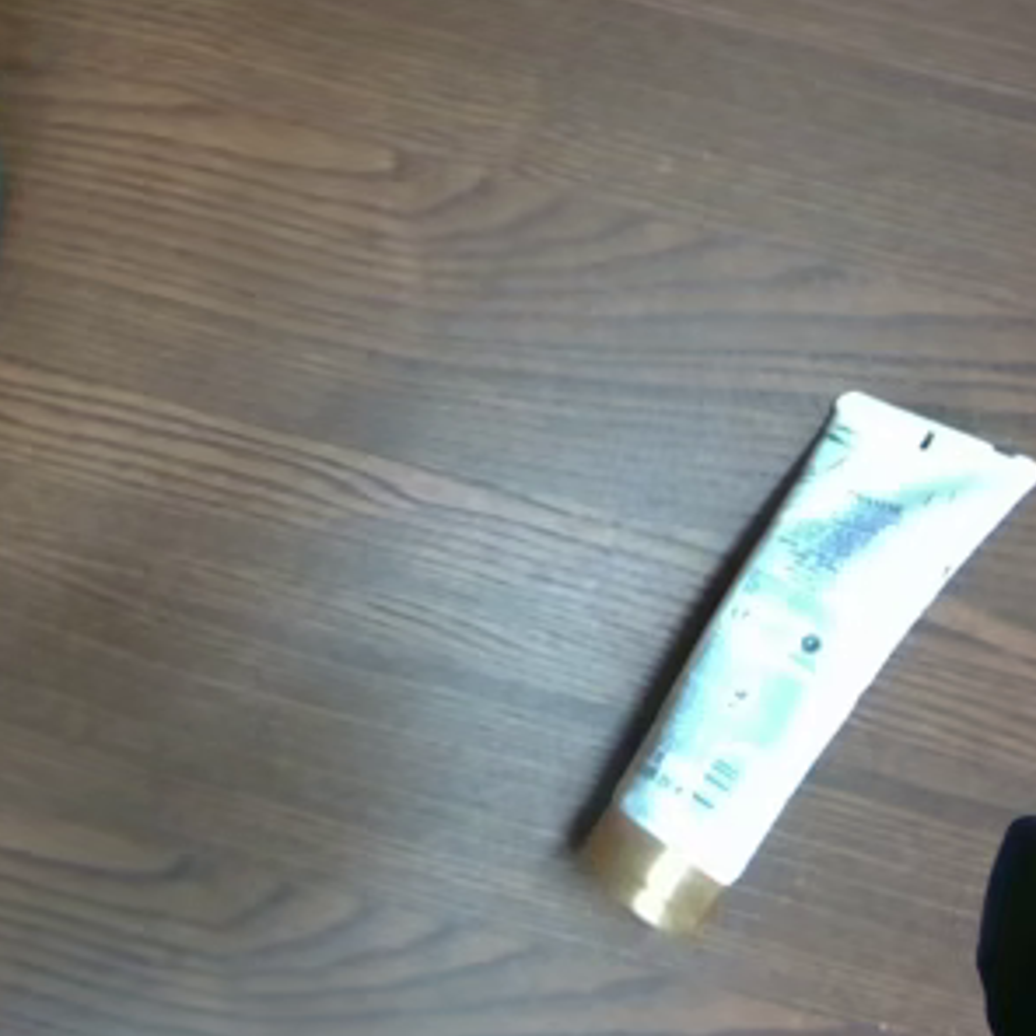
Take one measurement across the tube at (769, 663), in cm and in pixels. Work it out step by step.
Physical span: about 21.0 cm
Edges: (604, 883), (947, 427)
Span in the image = sqrt((947 - 604)^2 + (883 - 427)^2) = 571 px
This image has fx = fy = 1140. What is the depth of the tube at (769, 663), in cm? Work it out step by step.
Depth = focal length * physical span / span in the image = 1140 * 21.0 / 571 = 41.9 cm
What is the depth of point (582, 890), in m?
0.423
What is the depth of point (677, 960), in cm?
42.0
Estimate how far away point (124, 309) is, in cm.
45.0
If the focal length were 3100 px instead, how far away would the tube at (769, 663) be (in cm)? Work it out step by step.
Depth = focal length * physical span / span in the image = 3100 * 21.0 / 571 = 114.0 cm
